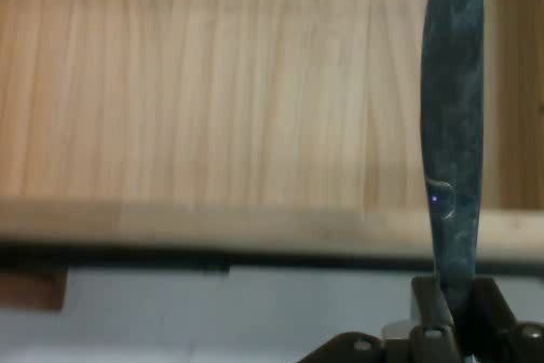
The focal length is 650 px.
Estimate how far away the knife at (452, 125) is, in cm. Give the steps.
True size ~ 1.6 cm
Edges: (421, 125), (483, 125)
Size in the image = 483 - 421 = 62 px
Distance from the camera = focal length * true size / size in the image = 650 * 1.6 / 62 = 16.8 cm
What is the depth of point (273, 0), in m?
0.424
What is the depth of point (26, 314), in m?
0.380
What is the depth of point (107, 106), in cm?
40.8
